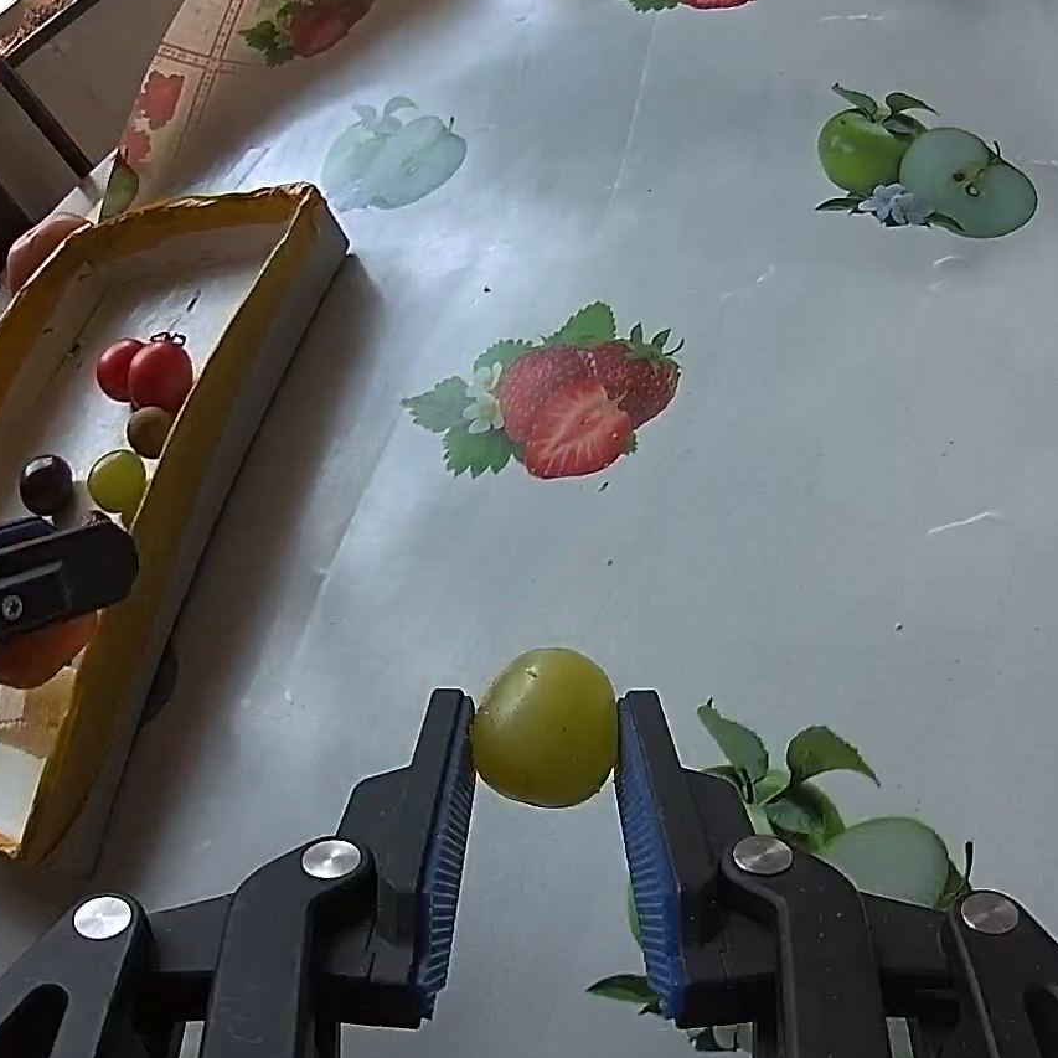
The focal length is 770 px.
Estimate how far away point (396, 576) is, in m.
0.234
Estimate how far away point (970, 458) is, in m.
0.196
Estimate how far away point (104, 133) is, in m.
1.082
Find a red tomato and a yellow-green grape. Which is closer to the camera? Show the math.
Red tomato: pixel (115, 359), depth ≈ 30.7 cm
Yellow-green grape: pixel (542, 734), depth ≈ 11.2 cm
Depths: 11.2 < 30.7
Answer: yellow-green grape
